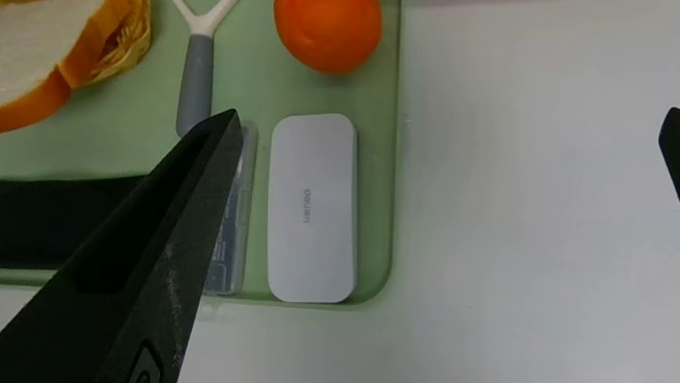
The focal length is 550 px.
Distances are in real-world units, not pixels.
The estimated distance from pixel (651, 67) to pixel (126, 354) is 39.3 centimetres.
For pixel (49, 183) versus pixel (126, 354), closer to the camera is pixel (126, 354).
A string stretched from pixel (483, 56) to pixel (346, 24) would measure 11.0 centimetres.
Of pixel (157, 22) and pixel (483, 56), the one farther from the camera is pixel (157, 22).
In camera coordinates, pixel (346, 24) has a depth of 35.6 centimetres.
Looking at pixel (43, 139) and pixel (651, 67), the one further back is pixel (43, 139).
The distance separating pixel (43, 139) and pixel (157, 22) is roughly 13.7 centimetres.
